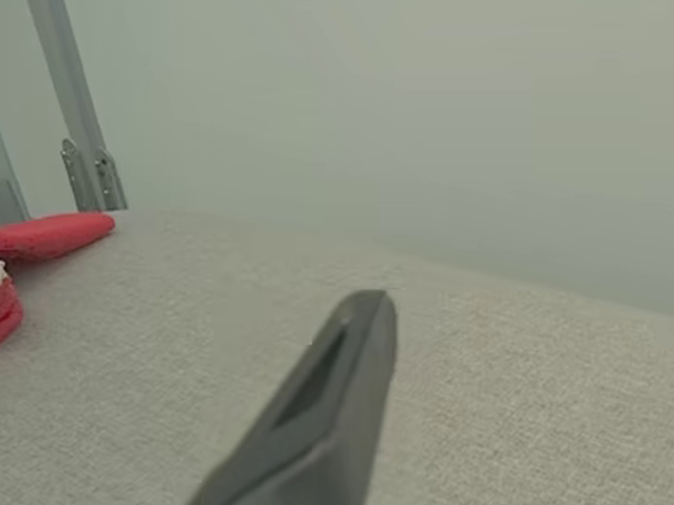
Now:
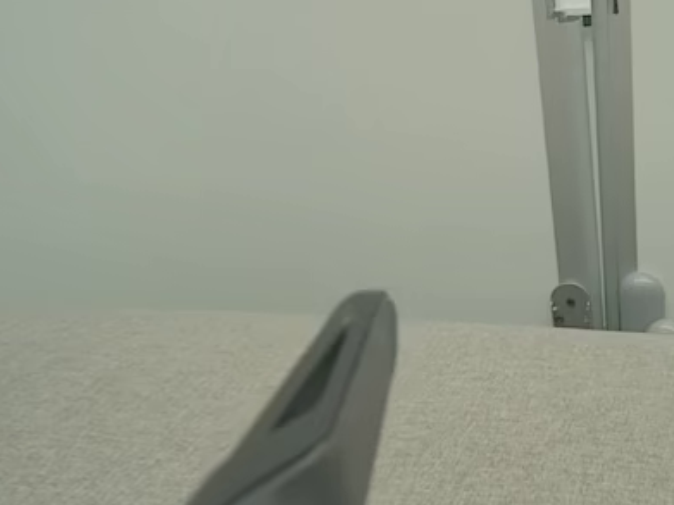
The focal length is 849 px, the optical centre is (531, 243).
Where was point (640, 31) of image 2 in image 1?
out of view
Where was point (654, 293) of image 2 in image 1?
out of view
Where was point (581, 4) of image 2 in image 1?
out of view
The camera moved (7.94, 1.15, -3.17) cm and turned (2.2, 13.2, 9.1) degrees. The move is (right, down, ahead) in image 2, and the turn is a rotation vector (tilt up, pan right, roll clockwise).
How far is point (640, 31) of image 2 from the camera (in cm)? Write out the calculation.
Match in image 1: out of view, so can't triangulate
Estimated depth: about 65.3 cm
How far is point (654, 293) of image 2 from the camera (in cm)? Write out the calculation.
Match in image 1: out of view, so can't triangulate
Estimated depth: about 74.3 cm
